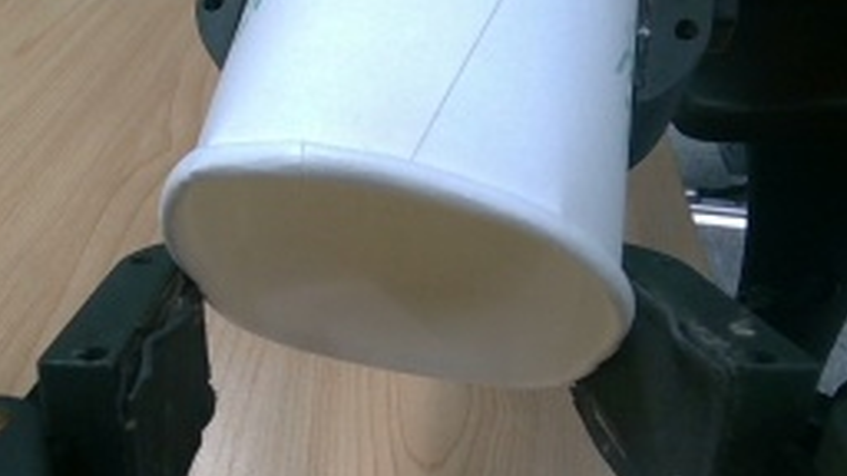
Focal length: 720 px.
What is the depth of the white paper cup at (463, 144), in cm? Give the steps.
Real span ≈ 4.9 cm
Edges: (201, 139), (628, 148)
Span in pixels = √((628 - 201)² + (148 - 139)²) = 427 px
Distance = focal length · real span / span in pixels = 720 · 4.9 / 427 = 8.3 cm
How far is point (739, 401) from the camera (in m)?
0.074
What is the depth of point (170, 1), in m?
0.420
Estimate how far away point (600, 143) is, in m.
0.080
